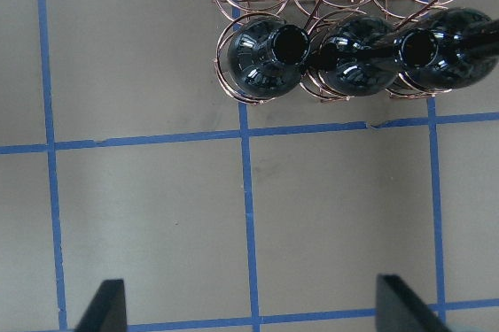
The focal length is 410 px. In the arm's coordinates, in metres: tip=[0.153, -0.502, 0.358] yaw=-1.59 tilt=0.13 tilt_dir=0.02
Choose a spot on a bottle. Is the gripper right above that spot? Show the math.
Bottle: pixel (269, 50)
Where the gripper would land: (230, 192)
Gap right in the picture ≈ 0.023 m
Gap up in the picture ≈ 0.118 m
Picture right, in the arm's axes = (cos(yaw), sin(yaw)) = (cos(-1.59), sin(-1.59)) = (-0.019, -1.000)
Picture up, in the arm's axes = (-sin(yaw), cos(yaw)) = (1.000, -0.019)
Move = gap right × picture right + gap up × picture up = 0.023 × (-0.019, -1.000) + 0.118 × (1.000, -0.019) = (0.118, -0.025) m
New position = tip + move = (0.153, -0.502) + (0.118, -0.025) = (0.271, -0.527) m
Length of the move = √(0.118² + (-0.025)²) = 0.121 m
Lined up (within 0.02 m)? 0.121 ≥ 0.02, so no
